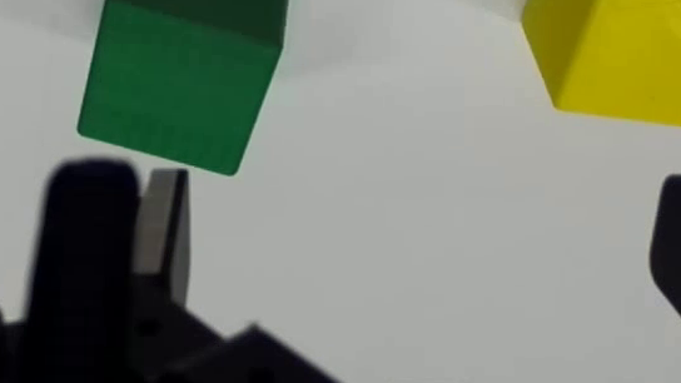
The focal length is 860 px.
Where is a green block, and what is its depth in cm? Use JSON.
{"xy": [194, 10], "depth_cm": 23.4}
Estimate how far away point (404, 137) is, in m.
0.307
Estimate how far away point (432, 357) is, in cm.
37.0
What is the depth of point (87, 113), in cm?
24.9
